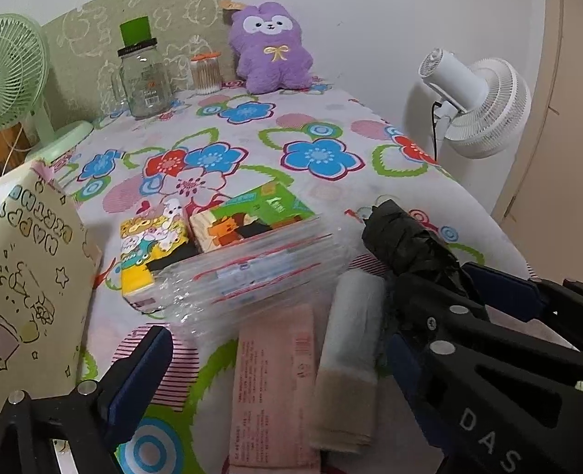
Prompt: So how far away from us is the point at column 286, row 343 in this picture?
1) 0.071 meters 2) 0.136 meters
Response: 2

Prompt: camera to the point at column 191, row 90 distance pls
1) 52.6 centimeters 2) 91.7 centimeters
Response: 1

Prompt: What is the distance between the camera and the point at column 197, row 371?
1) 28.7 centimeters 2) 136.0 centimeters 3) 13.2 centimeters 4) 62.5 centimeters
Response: 3

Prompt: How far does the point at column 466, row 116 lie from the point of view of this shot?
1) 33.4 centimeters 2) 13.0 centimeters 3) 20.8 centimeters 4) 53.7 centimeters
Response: 4

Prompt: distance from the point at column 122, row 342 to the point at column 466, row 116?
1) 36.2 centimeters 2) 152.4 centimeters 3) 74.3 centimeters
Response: 3

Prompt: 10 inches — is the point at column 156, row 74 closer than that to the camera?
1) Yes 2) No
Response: 2

